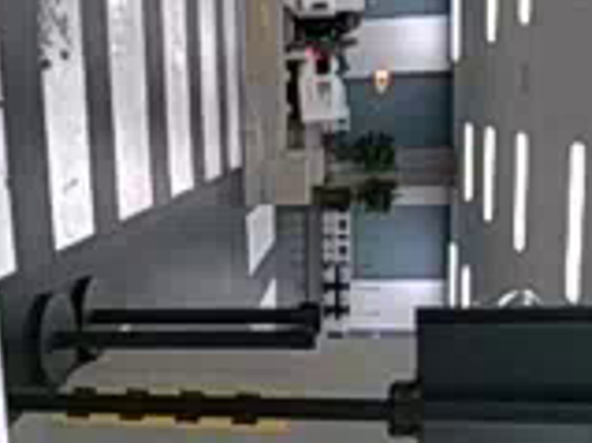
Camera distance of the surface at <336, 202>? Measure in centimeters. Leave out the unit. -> 1167.5
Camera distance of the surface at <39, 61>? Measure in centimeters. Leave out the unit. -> 260.2
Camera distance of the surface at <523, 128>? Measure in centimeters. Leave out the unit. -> 812.4
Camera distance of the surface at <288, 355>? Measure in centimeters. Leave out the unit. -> 298.5
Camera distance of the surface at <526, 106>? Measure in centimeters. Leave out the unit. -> 809.1
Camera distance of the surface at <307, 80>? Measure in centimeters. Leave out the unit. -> 946.0
